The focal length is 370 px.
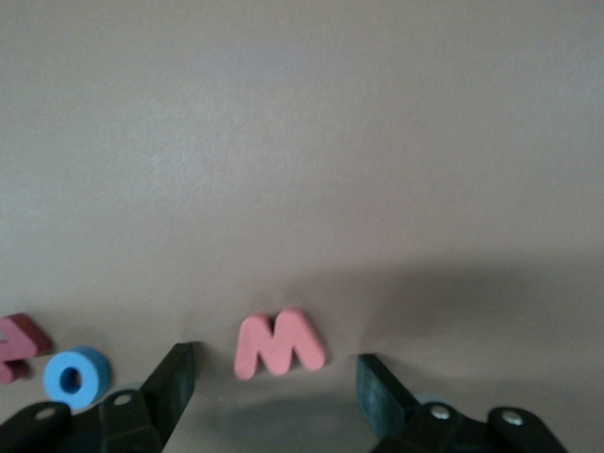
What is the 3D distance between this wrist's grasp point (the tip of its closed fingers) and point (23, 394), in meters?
0.118

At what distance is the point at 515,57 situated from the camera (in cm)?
13.5

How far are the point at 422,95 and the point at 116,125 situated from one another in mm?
128

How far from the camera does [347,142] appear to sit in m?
0.144

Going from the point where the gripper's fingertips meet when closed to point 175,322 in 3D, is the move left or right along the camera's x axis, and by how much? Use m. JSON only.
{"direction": "left", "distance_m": 0.044}

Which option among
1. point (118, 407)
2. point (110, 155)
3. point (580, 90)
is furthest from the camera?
point (110, 155)

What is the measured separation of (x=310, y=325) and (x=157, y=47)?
133 millimetres

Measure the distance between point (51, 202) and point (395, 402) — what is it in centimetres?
16.2

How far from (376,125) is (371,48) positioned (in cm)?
3.0

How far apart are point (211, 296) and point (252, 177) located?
0.172 feet

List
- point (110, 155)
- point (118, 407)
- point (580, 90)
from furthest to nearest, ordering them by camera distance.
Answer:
point (110, 155) → point (580, 90) → point (118, 407)

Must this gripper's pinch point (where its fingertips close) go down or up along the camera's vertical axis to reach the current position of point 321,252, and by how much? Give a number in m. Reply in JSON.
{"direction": "up", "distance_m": 0.050}

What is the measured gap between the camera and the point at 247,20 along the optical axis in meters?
0.148

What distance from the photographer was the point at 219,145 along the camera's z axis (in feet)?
0.494

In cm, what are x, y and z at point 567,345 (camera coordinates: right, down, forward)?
(9.9, 4.4, 13.6)

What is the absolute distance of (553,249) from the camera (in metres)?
0.135

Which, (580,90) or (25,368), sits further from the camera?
(25,368)

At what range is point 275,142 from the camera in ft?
0.484

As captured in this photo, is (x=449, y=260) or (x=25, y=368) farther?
(x=25, y=368)

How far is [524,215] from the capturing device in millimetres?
136

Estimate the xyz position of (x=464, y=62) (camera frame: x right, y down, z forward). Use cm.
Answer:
(6.1, -6.3, 13.8)

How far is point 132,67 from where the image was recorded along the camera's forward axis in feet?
0.508

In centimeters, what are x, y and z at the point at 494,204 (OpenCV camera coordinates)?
(7.2, -0.9, 13.8)

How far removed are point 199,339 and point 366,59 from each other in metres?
0.133

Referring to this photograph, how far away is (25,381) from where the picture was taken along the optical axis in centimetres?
16.4

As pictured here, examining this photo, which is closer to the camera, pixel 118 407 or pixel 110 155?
pixel 118 407

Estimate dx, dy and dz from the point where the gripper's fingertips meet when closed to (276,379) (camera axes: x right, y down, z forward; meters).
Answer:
(-0.001, 0.003, -0.014)
